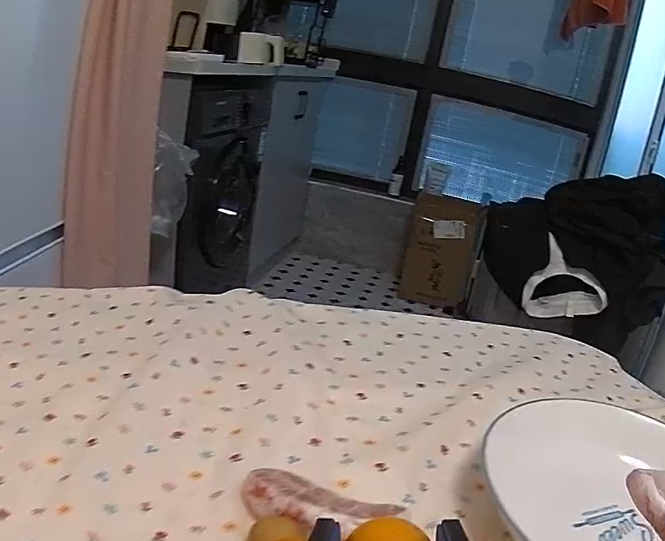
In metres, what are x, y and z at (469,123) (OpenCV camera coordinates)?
(0.617, -0.703, 2.754)

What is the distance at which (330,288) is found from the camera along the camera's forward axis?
2588mm

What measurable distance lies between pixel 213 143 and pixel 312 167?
46.51 inches

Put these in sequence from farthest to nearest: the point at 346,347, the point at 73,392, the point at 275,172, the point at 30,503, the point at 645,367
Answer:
the point at 275,172 > the point at 645,367 > the point at 346,347 > the point at 73,392 > the point at 30,503

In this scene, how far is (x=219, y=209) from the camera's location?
6.238 ft

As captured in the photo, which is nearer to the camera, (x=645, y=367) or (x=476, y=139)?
(x=645, y=367)

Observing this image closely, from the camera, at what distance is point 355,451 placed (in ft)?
1.191

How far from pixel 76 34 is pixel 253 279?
1511 millimetres

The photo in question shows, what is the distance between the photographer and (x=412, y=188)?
9.311 ft

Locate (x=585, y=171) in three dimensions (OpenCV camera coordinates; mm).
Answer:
(1131, -489, 2606)

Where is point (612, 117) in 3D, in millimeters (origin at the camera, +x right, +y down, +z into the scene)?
(1166, -703, 2376)

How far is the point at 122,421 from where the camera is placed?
35.0 centimetres

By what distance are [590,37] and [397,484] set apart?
8.831ft

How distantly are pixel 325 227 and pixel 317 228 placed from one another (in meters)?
0.036

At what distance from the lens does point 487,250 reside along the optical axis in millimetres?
1250

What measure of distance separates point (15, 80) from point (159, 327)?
0.716m

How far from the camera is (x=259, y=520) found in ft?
0.893

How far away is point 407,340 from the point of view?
535 millimetres

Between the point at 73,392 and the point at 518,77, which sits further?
the point at 518,77

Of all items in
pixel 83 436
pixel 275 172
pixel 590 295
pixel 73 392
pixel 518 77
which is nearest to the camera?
pixel 83 436

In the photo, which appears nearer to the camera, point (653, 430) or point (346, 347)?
point (653, 430)

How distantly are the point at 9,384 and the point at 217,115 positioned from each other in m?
1.468

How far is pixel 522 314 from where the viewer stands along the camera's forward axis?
4.130 ft
